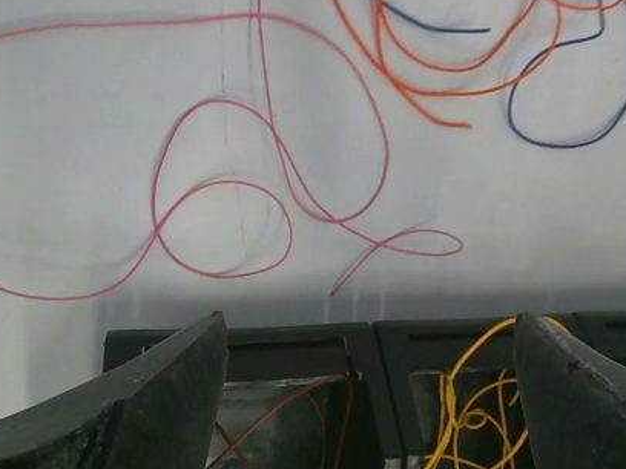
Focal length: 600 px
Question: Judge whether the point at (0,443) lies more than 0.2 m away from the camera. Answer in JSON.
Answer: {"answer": false}

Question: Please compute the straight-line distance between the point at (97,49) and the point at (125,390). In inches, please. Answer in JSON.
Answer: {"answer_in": 8.0}

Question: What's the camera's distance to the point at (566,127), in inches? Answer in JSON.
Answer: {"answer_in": 13.0}

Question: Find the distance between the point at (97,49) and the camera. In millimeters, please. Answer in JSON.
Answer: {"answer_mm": 264}

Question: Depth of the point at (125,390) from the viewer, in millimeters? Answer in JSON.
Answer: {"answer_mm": 99}

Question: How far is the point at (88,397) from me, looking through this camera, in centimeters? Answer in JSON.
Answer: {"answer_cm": 9.7}

